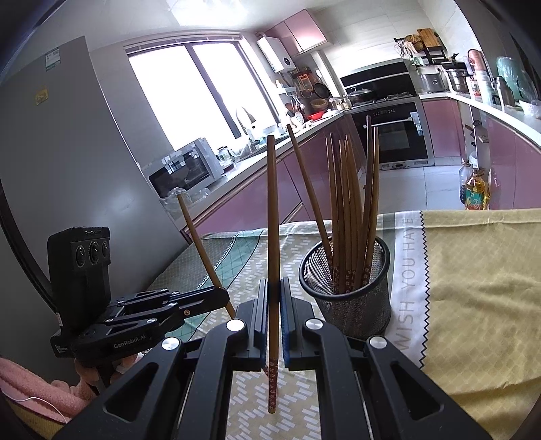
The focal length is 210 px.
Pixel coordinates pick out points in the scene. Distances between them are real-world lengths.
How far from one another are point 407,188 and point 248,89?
1.973 metres

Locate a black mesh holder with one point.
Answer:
(352, 304)

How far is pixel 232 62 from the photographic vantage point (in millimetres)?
1711

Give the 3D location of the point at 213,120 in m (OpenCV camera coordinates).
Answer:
(-0.515, -1.011, 1.602)

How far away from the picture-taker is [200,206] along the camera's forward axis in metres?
0.805

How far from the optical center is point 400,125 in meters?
1.655

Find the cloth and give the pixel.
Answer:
(473, 287)

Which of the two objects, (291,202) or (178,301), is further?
(291,202)

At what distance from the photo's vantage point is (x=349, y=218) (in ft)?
0.674

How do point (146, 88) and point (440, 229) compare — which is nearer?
point (440, 229)

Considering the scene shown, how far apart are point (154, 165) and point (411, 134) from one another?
230.1 centimetres

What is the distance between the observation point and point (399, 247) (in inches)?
10.82

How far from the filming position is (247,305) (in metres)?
0.096

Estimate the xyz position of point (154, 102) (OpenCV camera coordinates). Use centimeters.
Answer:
(-89.0, -100.3, 115.1)

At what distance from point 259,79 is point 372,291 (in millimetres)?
2624

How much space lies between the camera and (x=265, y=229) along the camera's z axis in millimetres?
494

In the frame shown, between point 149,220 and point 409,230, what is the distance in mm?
683

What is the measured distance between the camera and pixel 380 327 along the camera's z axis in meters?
0.190

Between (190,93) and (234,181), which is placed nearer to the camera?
(234,181)
